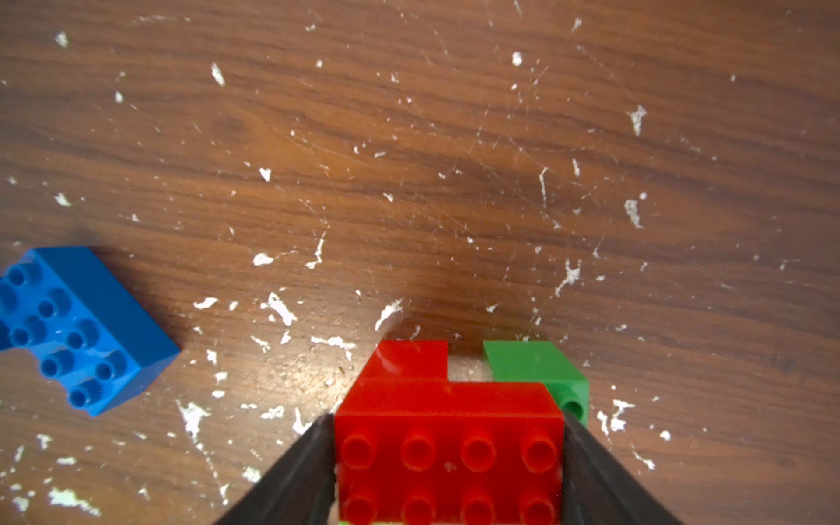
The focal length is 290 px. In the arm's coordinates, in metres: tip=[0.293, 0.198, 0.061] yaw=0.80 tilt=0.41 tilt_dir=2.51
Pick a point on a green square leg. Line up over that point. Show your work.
Green square leg: pixel (523, 362)
Going straight down, the gripper lands at: (435, 432)
Error right in the picture ≈ 0.033 m
Error up in the picture ≈ 0.015 m
Picture right, in the arm's axes = (cos(yaw), sin(yaw)) = (cos(0.80), sin(0.80)) = (0.697, 0.717)
Picture up, in the arm's axes = (-sin(yaw), cos(yaw)) = (-0.717, 0.697)
Move = error right × picture right + error up × picture up = 0.033 × (0.697, 0.717) + 0.015 × (-0.717, 0.697) = (0.012, 0.034) m
Target = tip + move = (0.293, 0.198) + (0.012, 0.034) = (0.305, 0.232) m
Distance to move = √(0.012² + 0.034²) = 0.036 m
Lined up before the move (within 0.02 m)? 0.036 ≥ 0.02, so no
